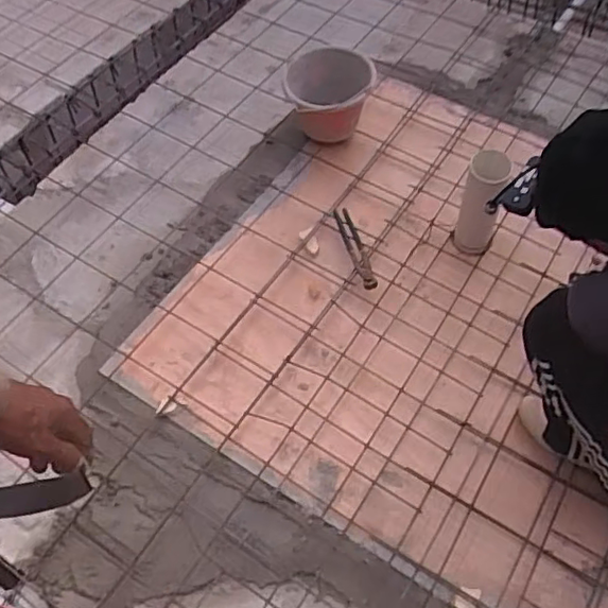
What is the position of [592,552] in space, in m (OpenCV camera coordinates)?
(0.558, 0.480, 1.270)

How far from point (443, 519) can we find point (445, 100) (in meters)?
1.26

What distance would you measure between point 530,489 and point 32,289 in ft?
4.14

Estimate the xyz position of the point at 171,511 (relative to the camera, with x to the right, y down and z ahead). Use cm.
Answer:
(-26.7, 41.8, 131.4)

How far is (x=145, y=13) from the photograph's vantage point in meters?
2.22

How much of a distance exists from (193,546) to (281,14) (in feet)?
5.84

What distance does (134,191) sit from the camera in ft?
5.95

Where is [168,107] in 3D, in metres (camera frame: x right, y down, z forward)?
(-0.413, -0.597, 2.002)

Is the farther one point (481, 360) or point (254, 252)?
point (254, 252)

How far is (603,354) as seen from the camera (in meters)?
1.06

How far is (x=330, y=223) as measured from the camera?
1.72 meters

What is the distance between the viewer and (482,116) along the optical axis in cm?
194.7

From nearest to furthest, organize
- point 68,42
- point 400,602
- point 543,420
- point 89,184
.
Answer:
point 400,602 → point 543,420 → point 89,184 → point 68,42

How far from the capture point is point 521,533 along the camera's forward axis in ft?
4.22

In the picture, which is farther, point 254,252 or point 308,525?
point 254,252

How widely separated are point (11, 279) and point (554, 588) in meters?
1.42

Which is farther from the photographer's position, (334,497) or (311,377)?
(311,377)

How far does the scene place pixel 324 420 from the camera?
142.1cm

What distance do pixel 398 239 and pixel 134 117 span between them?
904 millimetres

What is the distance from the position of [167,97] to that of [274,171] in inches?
18.89

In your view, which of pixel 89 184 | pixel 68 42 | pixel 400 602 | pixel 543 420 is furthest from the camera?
pixel 68 42

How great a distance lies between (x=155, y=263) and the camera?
169.0 cm

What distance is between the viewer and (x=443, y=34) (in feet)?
7.18
